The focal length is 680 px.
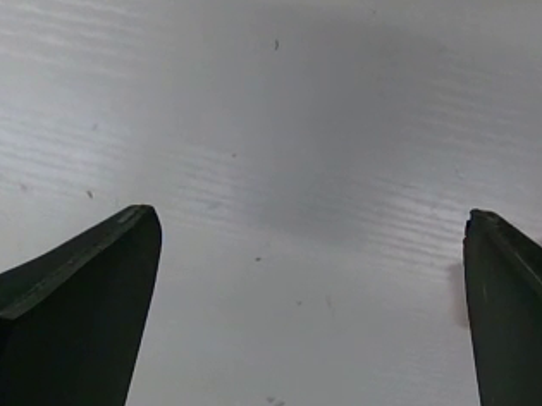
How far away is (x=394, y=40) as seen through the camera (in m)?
0.25

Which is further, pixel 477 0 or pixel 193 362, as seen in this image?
pixel 193 362

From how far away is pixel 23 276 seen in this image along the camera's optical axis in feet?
0.35

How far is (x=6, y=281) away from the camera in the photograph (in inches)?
4.15

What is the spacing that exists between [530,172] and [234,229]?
0.13 meters

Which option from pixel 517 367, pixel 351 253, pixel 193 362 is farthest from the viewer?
pixel 193 362

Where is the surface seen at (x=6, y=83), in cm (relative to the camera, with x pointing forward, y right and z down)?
(25.4, -9.7, -4.4)

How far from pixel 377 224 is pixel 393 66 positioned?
0.226 feet

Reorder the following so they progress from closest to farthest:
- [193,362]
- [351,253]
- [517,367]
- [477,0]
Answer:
[517,367]
[477,0]
[351,253]
[193,362]

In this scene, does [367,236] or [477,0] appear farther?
[367,236]

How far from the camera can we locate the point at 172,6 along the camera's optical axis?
0.798 feet

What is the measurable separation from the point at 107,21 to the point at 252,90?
0.06 m

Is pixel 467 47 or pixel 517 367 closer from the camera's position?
pixel 517 367

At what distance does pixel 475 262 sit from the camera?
0.13 meters

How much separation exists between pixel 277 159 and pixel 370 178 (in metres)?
0.04

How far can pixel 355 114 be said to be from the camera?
26.3cm

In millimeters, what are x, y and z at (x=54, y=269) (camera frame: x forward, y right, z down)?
(110, -34, 10)

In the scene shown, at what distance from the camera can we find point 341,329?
0.31 meters

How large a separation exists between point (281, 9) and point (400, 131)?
6.8 centimetres

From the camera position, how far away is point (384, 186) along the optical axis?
278 mm

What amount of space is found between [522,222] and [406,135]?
0.07 m

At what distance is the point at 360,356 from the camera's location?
316 mm

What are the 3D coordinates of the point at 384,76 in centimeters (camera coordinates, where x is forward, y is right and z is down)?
(25.7, 4.4, -4.9)
